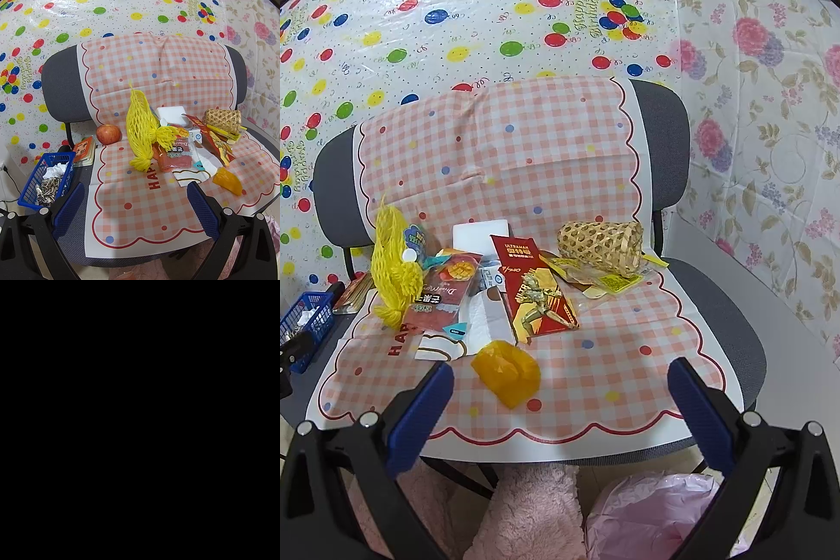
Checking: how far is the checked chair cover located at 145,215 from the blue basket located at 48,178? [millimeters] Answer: 244
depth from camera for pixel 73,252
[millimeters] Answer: 151
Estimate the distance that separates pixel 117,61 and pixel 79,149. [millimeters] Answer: 295
